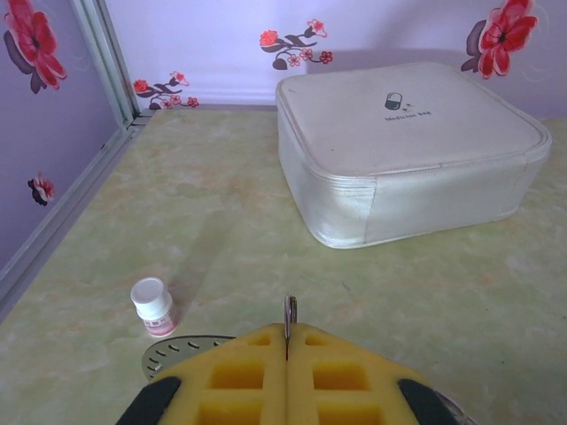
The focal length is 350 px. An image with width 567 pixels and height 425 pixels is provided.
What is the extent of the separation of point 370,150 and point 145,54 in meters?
0.447

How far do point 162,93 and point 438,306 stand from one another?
55.8 centimetres

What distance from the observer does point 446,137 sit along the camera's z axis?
1.136ft

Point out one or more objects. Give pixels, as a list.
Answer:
- big flat grey metal ring (175, 351)

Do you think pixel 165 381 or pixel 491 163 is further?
pixel 491 163

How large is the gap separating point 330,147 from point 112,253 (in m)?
0.251

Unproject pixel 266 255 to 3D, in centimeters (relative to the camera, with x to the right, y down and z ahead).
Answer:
(-1.8, 4.5, 35.9)

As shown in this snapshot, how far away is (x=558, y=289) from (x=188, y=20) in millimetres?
587

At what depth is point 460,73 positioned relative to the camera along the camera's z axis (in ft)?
1.485

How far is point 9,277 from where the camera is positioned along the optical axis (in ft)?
1.258

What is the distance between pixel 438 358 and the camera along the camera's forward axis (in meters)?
0.277

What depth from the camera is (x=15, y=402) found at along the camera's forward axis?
0.855 ft

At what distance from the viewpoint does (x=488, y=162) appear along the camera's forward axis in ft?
1.067

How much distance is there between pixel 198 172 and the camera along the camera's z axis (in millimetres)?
467

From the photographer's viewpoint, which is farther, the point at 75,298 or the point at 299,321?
the point at 75,298

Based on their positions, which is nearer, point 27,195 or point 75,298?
point 75,298

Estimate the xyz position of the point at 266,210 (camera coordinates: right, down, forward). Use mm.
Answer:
(-20, -2, 408)

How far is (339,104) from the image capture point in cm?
39.6
